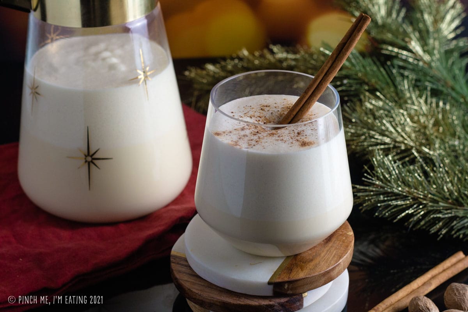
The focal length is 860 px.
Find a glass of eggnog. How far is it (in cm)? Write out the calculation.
Position in the image: (273, 165)
Edges: (260, 71), (284, 255)
Apparent size = sqrt((284 - 260)^2 + (255 - 71)^2) = 186 px
Physical size ≈ 10.8 cm
Depth = focal length * physical size / apparent size = 860 * 10.8 / 186 = 49.9 cm
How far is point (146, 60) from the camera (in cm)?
60.1
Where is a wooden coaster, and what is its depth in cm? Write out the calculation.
Position in the image: (266, 268)
Edges: (186, 257), (346, 267)
Apparent size = sqrt((346 - 186)^2 + (267 - 257)^2) = 160 px
Physical size ≈ 9.8 cm
Depth = focal length * physical size / apparent size = 860 * 9.8 / 160 = 52.7 cm
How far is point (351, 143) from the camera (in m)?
0.699
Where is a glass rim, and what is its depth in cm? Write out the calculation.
Position in the image: (272, 124)
Edges: (210, 95), (339, 103)
Apparent size = sqrt((339 - 210)^2 + (103 - 95)^2) = 129 px
Physical size ≈ 7.7 cm
Depth = focal length * physical size / apparent size = 860 * 7.7 / 129 = 51.3 cm
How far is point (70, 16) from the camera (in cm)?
56.5
